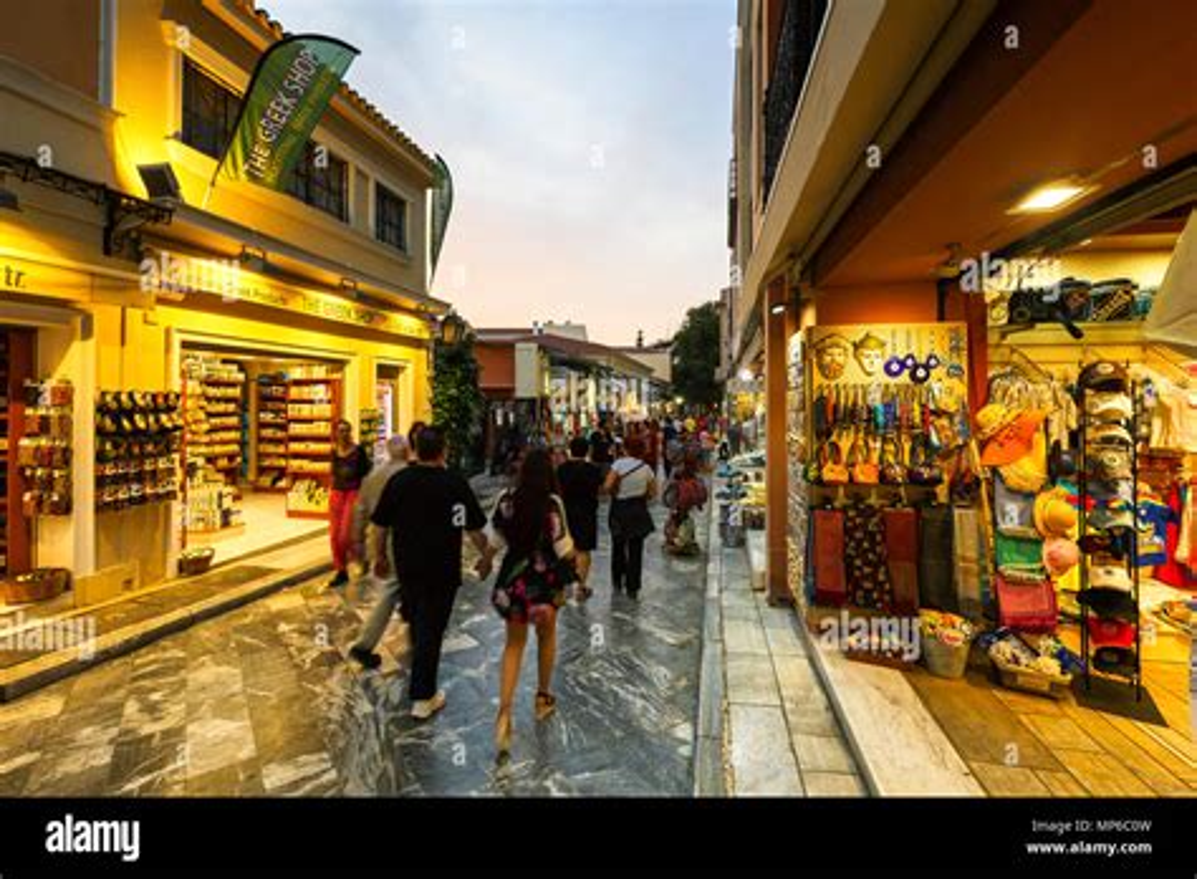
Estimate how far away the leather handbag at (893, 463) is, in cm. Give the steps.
Endpoints: (891, 435), (892, 484)
True size ≈ 40.1 cm
Size in the image = √((892 - 891)² + (484 - 435)²) = 49 px
Focal length ≈ 550 px
Distance from the camera = focal length × true size / size in the image = 550 × 40.1 / 49 = 450.1 cm
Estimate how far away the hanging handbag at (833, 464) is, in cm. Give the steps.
Endpoints: (834, 437), (834, 484)
True size ≈ 40.0 cm
Size in the image = 484 - 437 = 47 px
Distance from the camera = focal length × true size / size in the image = 550 × 40.0 / 47 = 468.1 cm
